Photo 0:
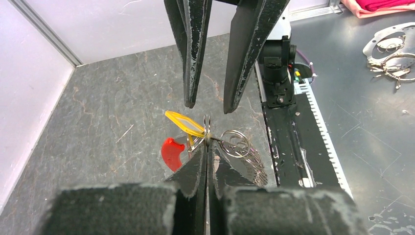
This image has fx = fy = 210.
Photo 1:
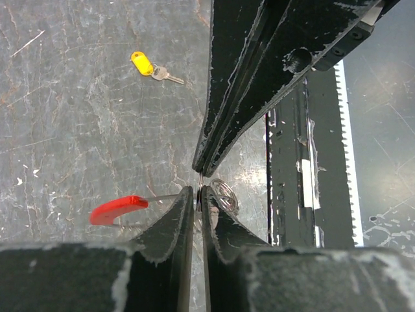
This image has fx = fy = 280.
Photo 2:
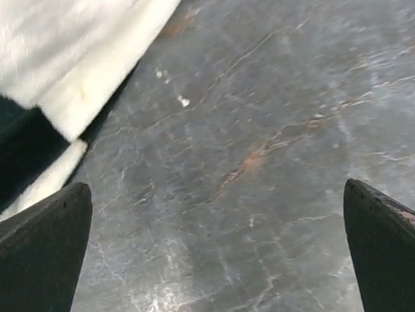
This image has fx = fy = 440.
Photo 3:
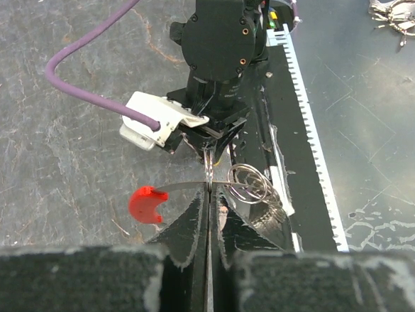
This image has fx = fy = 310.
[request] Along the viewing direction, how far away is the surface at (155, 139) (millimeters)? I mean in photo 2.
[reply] 272 millimetres
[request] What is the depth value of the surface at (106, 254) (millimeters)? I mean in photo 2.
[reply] 264 millimetres
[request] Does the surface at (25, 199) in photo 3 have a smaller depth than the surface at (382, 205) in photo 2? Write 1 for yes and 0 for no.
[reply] 0
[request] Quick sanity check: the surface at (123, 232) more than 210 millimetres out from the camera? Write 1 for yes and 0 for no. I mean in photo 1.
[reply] 1
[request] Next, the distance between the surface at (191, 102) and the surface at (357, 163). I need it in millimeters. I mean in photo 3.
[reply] 260 millimetres
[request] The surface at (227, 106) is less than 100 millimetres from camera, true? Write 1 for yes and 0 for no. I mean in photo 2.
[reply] 0
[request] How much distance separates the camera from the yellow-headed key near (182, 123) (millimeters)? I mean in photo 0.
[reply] 152 millimetres
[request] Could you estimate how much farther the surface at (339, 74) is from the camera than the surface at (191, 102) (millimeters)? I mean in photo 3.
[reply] 167 millimetres
